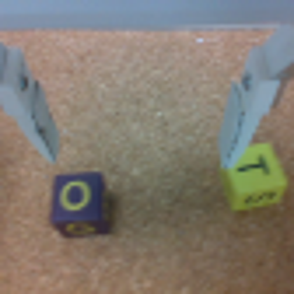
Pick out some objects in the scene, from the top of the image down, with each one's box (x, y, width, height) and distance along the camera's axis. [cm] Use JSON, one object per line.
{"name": "yellow letter block", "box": [220, 144, 67, 66], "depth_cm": 25.1}
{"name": "purple letter block", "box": [52, 172, 56, 66], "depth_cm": 24.8}

